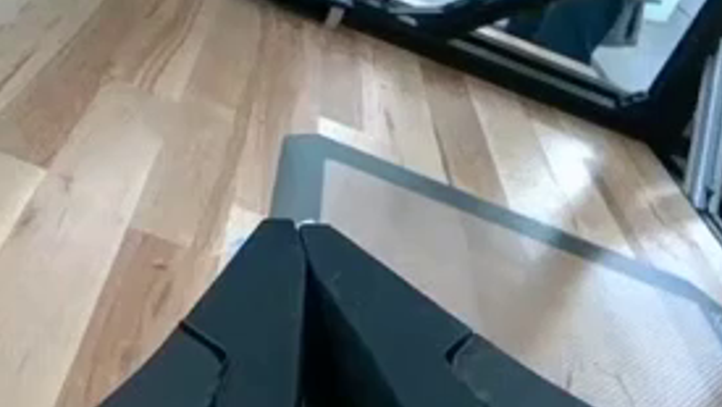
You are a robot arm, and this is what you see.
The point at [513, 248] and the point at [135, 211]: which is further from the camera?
The point at [513, 248].
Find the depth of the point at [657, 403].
17.8 in.
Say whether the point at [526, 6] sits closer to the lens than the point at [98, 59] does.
No.
